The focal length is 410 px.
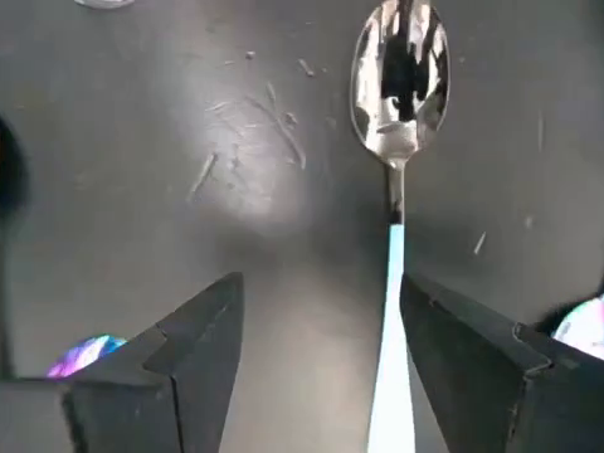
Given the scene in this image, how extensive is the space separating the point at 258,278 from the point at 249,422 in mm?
62

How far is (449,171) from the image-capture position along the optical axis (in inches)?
6.20

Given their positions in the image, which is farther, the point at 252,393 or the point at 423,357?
the point at 252,393

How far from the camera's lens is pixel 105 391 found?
40 mm

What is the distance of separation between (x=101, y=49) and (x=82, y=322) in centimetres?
11.5

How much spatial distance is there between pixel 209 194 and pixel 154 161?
27mm

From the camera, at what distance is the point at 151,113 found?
16.4cm

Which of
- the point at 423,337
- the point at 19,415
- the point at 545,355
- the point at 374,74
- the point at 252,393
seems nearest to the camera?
the point at 19,415

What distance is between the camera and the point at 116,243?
171 millimetres

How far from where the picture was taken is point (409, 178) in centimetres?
15.9

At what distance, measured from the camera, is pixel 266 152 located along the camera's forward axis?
0.531 feet

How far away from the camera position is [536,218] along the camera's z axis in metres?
0.16

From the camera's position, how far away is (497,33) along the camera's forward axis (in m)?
0.15

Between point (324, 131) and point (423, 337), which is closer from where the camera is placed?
point (423, 337)

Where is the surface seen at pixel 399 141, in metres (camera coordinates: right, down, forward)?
(0.037, -0.032, 0.155)

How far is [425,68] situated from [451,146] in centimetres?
3.0

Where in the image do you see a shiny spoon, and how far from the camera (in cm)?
(399, 76), 14.9 cm

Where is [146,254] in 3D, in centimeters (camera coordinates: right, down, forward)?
(-6.5, 1.2, 17.0)
